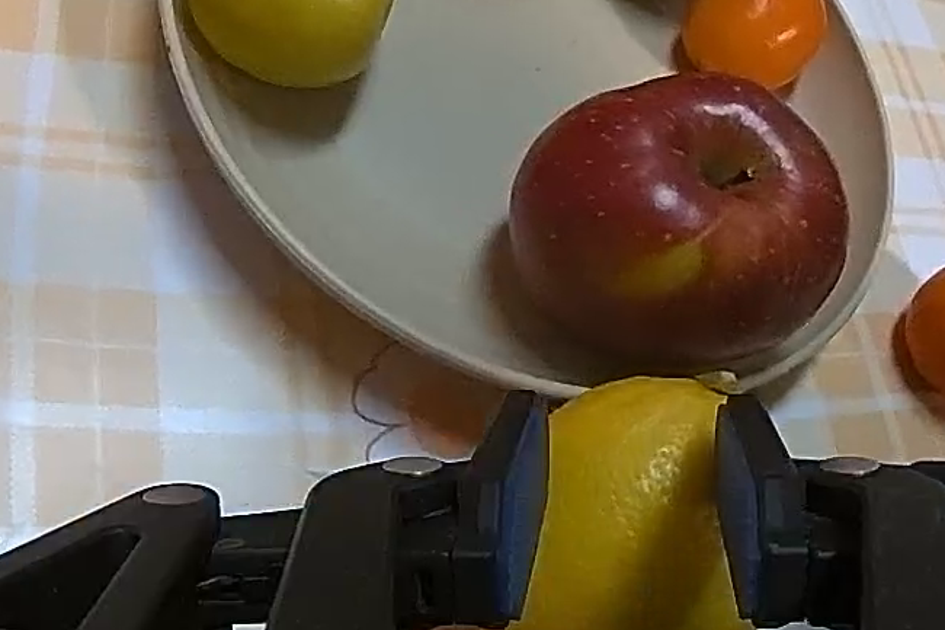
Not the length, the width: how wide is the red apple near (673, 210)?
6.9 cm

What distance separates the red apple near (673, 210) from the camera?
20.0 cm

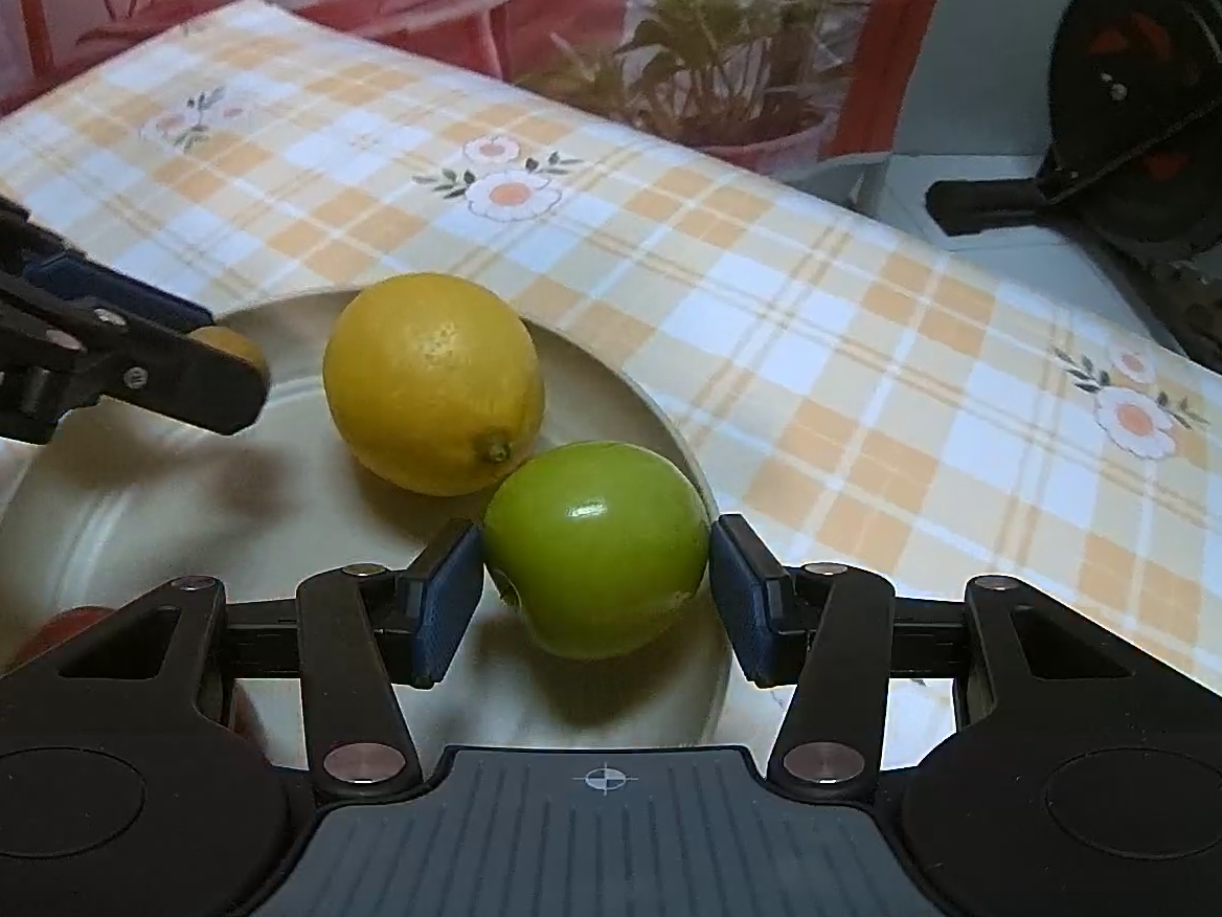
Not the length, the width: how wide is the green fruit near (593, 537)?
3.9 cm

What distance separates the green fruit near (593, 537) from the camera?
12.9 cm

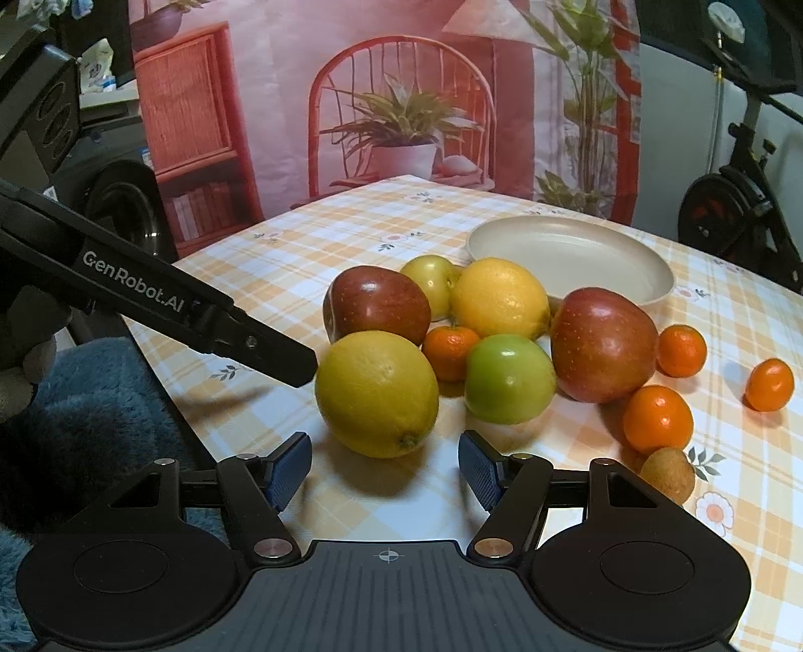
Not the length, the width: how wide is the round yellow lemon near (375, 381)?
4.8 cm

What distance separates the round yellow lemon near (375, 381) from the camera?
13.4 cm

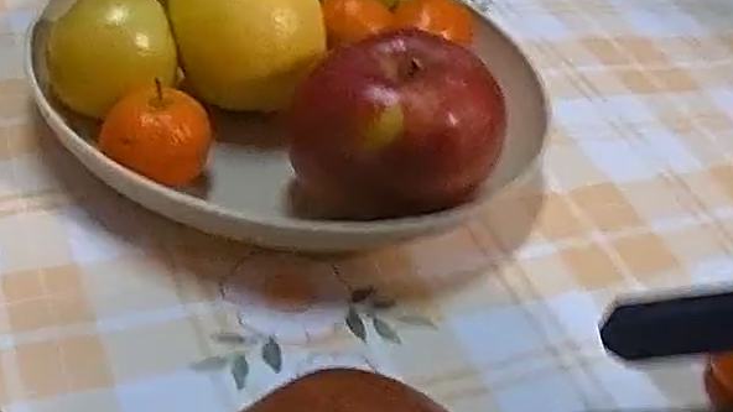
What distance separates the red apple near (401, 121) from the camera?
26.2 cm

